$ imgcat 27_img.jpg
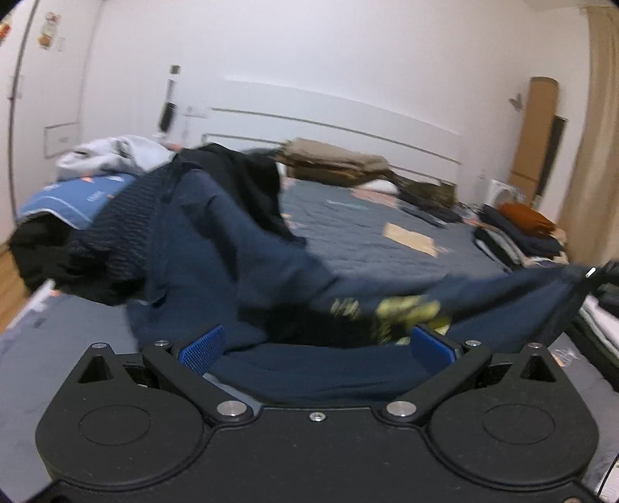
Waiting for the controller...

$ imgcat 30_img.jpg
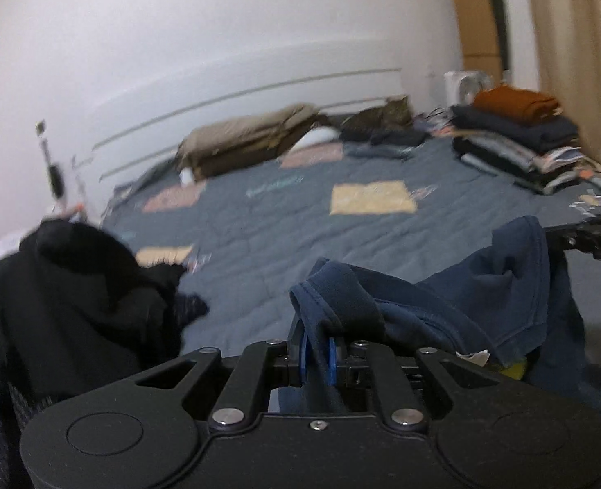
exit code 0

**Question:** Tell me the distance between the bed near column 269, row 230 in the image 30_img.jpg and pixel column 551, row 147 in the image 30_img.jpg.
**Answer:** 71.4 cm

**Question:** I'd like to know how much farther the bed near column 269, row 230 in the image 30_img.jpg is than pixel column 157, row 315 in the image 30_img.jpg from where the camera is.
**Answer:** 30.1 cm

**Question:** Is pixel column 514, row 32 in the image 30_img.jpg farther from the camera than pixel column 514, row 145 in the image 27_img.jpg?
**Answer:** no

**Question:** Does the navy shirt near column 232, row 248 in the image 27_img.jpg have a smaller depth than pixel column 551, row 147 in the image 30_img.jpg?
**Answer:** yes

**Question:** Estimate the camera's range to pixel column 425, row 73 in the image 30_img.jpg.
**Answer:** 160.4 cm

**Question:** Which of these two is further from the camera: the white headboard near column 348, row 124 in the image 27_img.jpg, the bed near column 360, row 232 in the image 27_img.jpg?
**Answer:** the white headboard

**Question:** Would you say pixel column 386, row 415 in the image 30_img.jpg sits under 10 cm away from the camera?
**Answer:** yes

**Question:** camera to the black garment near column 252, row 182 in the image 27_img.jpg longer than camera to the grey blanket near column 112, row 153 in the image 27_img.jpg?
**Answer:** no

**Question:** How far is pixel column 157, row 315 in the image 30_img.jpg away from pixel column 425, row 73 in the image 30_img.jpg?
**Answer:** 194.4 cm

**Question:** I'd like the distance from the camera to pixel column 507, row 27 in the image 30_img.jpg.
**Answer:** 118.0 cm

